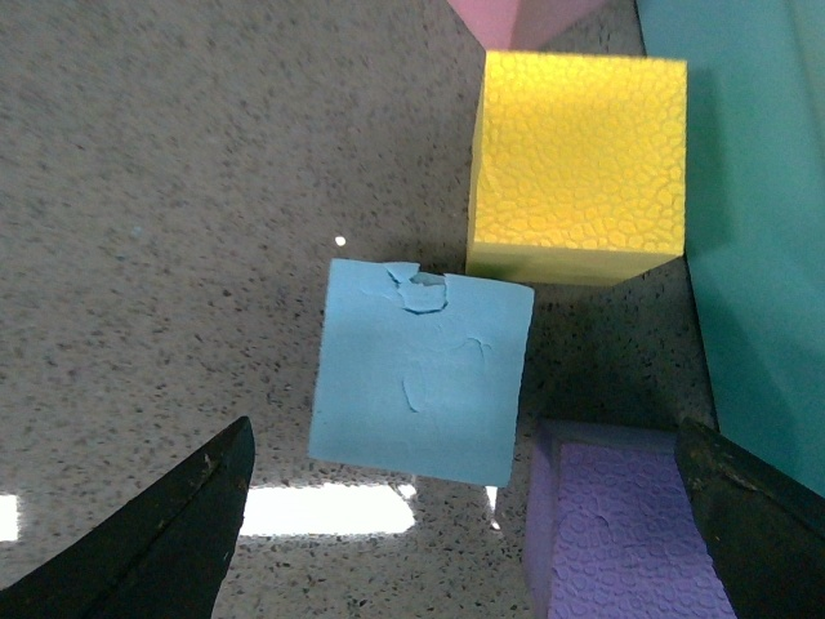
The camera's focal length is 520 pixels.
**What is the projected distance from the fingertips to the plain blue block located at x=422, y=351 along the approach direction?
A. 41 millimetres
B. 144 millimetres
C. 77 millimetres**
A. 41 millimetres

